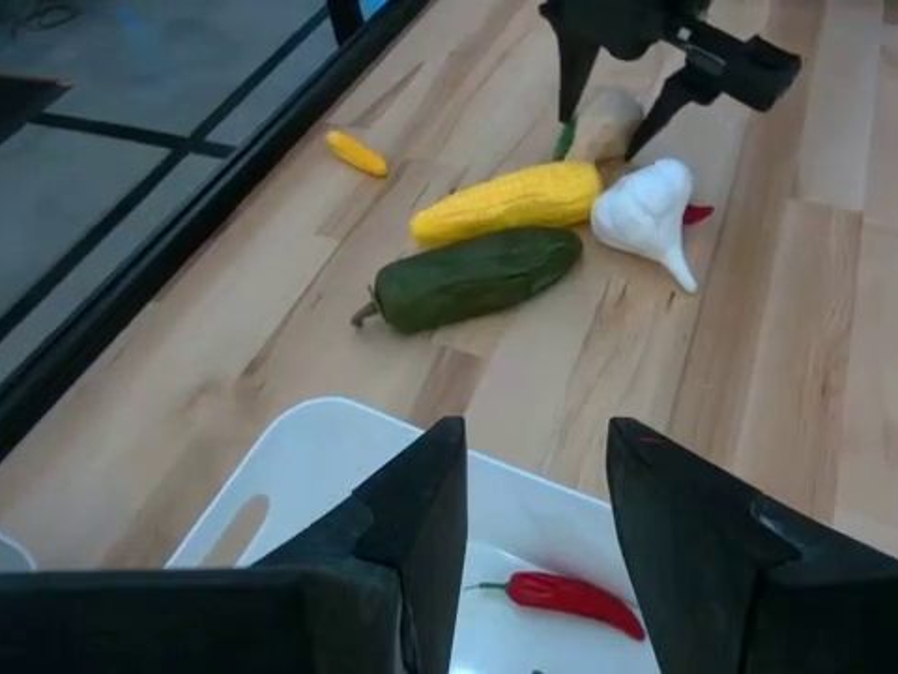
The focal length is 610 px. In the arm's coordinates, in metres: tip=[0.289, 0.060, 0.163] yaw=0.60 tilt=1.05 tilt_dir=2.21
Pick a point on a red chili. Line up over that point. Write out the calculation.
Red chili: at (539, 590)
Where the gripper would land: (542, 666)
Error right in the image ≈ 0.001 m
Error up in the image ≈ 0.026 m
Image right, in the arm's axes = (cos(yaw), sin(yaw)) = (cos(0.60), sin(0.60)) = (0.825, 0.565)
Image up, in the arm's axes = (-sin(yaw), cos(yaw)) = (-0.565, 0.825)
Move = error right · image right + error up · image up = 0.001 · (0.825, 0.565) + 0.026 · (-0.565, 0.825) = (-0.014, 0.022) m
New position = tip + move = (0.289, 0.060) + (-0.014, 0.022) = (0.275, 0.082) m
Length of the move = √((-0.014)² + 0.022²) = 0.026 m
Lined up already (within 0.02 m)? 0.026 ≥ 0.02, so no
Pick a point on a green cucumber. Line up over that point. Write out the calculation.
Green cucumber: at (461, 281)
Where the gripper would land: (542, 666)
Error right in the image ≈ -0.032 m
Error up in the image ≈ 0.185 m
Image right, in the arm's axes = (cos(yaw), sin(yaw)) = (cos(0.60), sin(0.60)) = (0.825, 0.565)
Image up, in the arm's axes = (-sin(yaw), cos(yaw)) = (-0.565, 0.825)
Move = error right · image right + error up · image up = -0.032 · (0.825, 0.565) + 0.185 · (-0.565, 0.825) = (-0.131, 0.135) m
New position = tip + move = (0.289, 0.060) + (-0.131, 0.135) = (0.158, 0.195) m
Length of the move = √((-0.131)² + 0.135²) = 0.188 m
Lined up already (within 0.02 m)? 0.188 ≥ 0.02, so no
